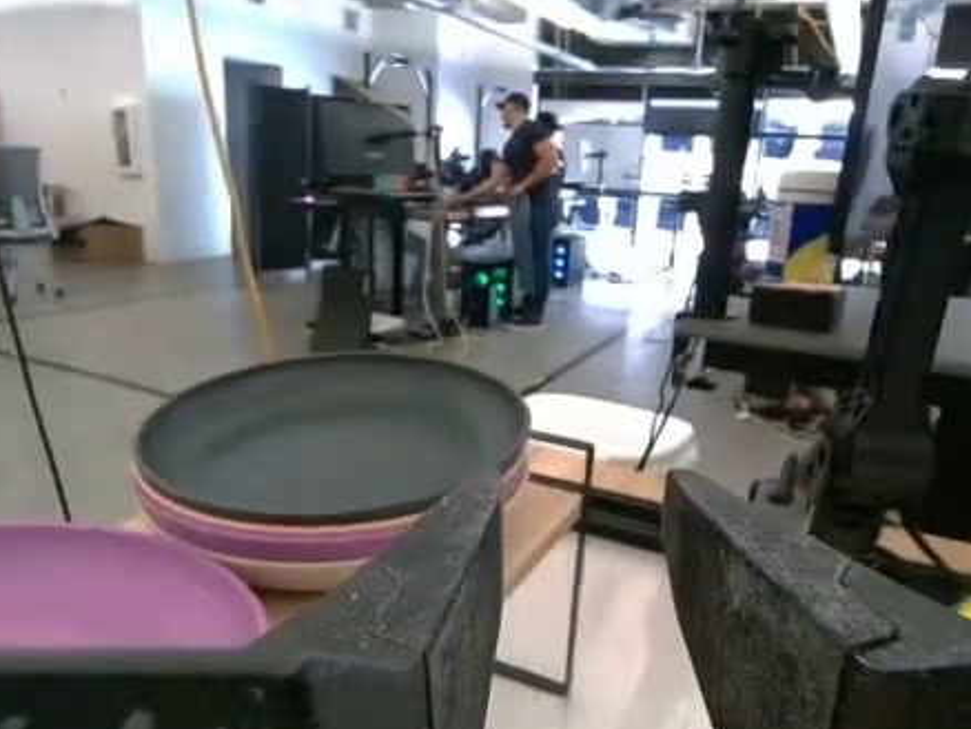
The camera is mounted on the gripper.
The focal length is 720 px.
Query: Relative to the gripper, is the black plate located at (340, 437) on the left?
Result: Yes
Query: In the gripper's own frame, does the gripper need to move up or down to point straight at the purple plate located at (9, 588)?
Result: Down
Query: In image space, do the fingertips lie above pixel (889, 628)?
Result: Yes
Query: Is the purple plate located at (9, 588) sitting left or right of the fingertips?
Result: Left
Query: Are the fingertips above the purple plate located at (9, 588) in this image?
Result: Yes
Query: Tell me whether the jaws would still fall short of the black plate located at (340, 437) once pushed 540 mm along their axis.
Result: No
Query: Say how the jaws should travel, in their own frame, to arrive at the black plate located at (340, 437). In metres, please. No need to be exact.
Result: Left by 0.11 m, down by 0.11 m, forward by 0.27 m
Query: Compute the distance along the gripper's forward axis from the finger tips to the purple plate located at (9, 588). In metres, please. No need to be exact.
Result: Roughly 0.13 m
